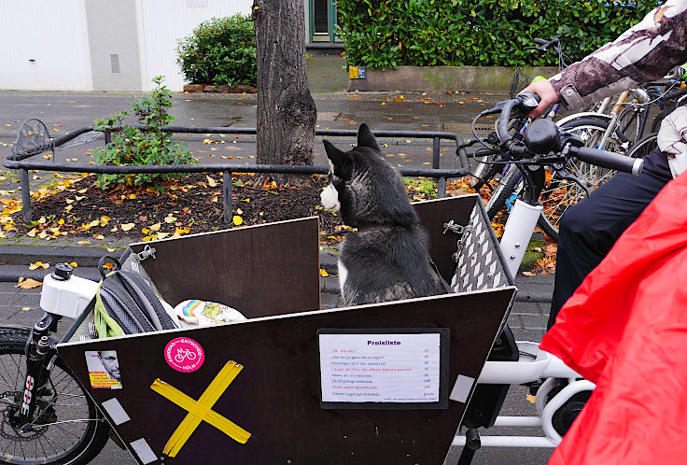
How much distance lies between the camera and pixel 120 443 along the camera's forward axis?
7.09 feet

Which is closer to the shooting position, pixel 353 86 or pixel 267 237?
pixel 267 237

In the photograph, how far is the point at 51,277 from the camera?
232 centimetres

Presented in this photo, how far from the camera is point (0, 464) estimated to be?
2656 mm

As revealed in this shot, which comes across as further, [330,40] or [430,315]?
[330,40]

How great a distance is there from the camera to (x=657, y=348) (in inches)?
46.8

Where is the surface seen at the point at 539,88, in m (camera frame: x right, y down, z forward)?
(0.73, -0.54, 2.21)

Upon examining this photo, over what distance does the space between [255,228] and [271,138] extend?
10.3 feet

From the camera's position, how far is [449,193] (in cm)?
645

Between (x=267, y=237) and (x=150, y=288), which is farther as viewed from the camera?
(x=267, y=237)

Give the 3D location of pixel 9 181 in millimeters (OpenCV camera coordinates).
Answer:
(-3912, -596, 6949)

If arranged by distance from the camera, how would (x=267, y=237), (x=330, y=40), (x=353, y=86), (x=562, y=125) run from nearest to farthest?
(x=267, y=237)
(x=562, y=125)
(x=353, y=86)
(x=330, y=40)

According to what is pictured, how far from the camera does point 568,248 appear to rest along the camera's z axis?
2.22 m

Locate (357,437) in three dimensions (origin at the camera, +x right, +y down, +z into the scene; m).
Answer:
(0.05, 0.71, 2.06)

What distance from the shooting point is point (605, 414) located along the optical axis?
1.21 m

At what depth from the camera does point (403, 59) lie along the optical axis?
38.9 feet

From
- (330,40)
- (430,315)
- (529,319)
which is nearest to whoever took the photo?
(430,315)

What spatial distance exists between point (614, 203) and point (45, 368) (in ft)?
7.30

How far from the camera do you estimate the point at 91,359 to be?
74.3 inches

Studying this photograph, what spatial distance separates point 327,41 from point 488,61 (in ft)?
26.4

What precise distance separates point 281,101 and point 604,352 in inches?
181

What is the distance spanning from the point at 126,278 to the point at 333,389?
2.95 feet

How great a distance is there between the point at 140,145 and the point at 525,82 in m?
3.81
